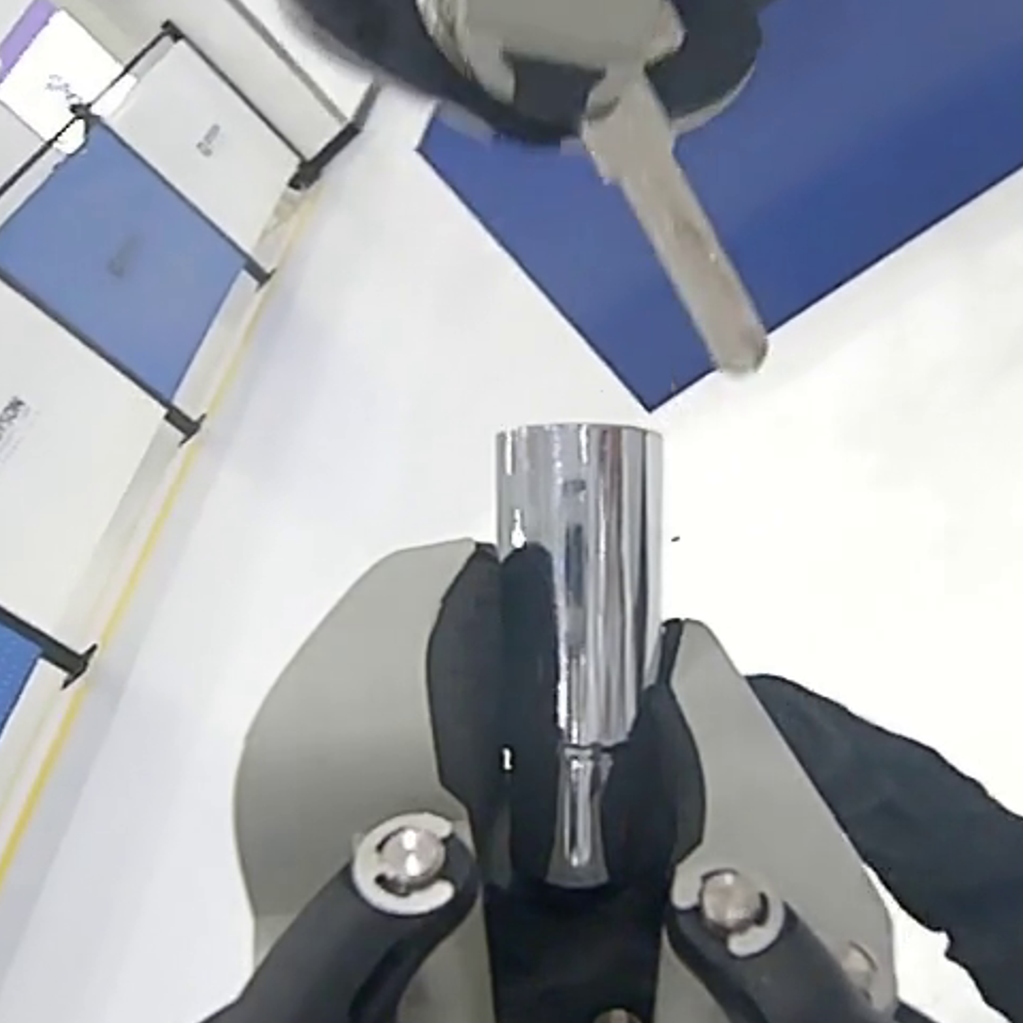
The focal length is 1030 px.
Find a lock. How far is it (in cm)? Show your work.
Position in the image: (574, 570)
Endpoints: (577, 423), (577, 881)
Apparent span = 881 - 423 = 458 px
Real span ≈ 5.1 cm
Depth = focal length · real span / apparent span = 1030 · 5.1 / 458 = 11.5 cm
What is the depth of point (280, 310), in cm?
470.0
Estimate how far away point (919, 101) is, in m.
0.612
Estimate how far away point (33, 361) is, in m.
3.862
